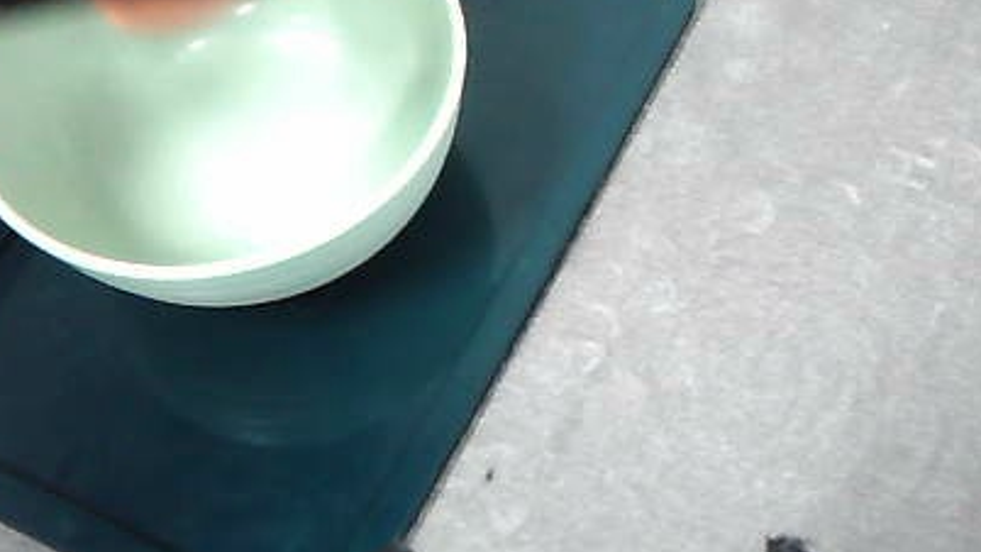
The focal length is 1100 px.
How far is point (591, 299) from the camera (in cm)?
33.6
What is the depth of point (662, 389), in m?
0.322
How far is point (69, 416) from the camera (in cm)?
31.5
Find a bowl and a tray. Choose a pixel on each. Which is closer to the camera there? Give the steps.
Bowl: at (230, 159), depth ≈ 34.1 cm
Tray: at (218, 457), depth ≈ 30.9 cm
Comparison: 30.9 < 34.1
Closer: tray
